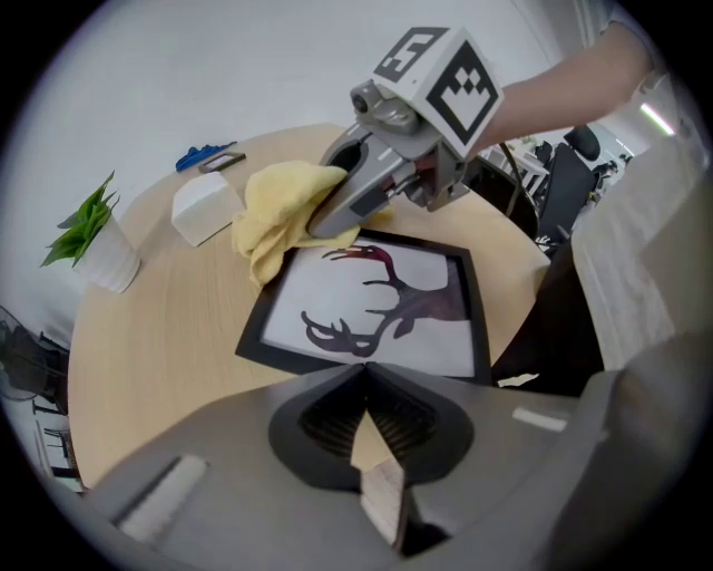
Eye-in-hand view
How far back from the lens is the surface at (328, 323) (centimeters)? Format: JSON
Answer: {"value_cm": 12.8}
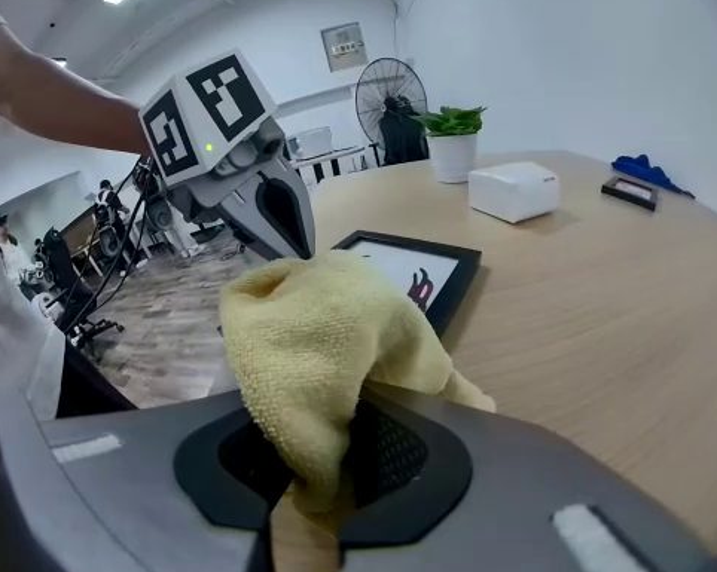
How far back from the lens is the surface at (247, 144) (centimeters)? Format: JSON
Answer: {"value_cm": 14.4}
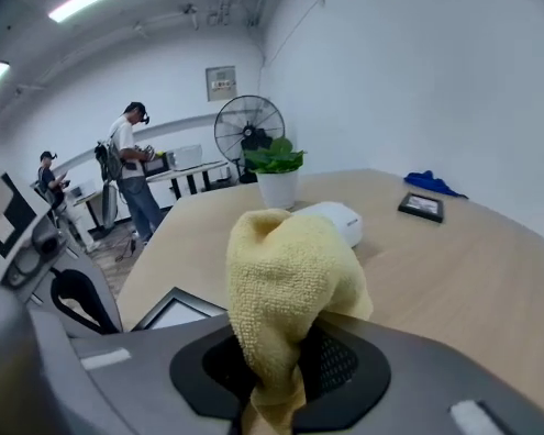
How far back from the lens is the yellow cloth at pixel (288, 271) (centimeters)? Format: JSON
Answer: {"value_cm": 7.0}
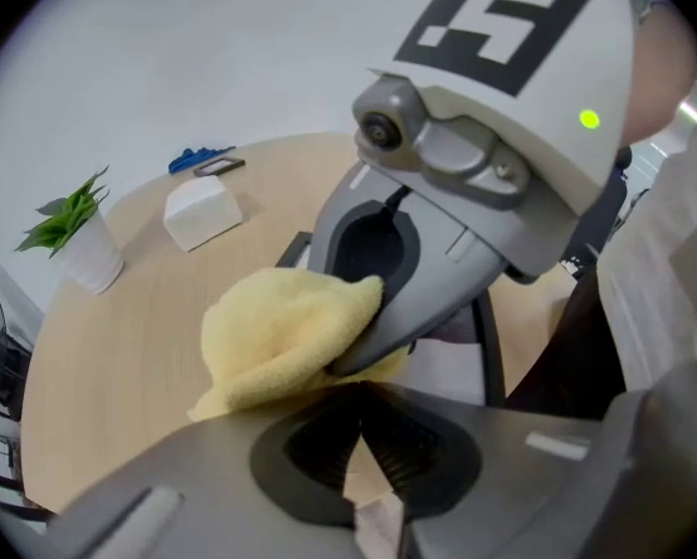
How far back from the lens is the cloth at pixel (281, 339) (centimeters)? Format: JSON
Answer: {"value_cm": 7.4}
